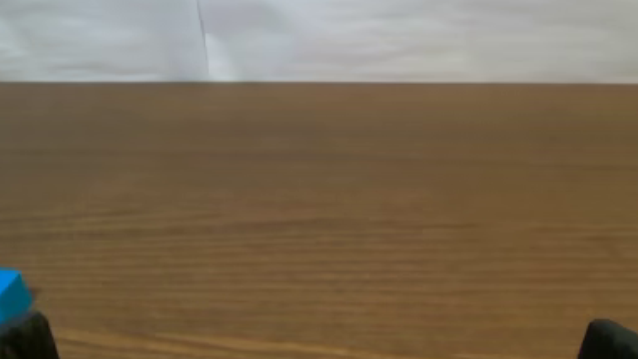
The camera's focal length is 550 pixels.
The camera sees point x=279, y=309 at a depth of 34.5 cm.
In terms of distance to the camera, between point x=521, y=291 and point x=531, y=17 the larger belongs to point x=531, y=17.
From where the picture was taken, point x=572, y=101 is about 56.6 cm away.
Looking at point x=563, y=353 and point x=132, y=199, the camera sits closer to point x=563, y=353.
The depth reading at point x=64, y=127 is 57.5 cm.
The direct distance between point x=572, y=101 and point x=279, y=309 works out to 39.7 cm.
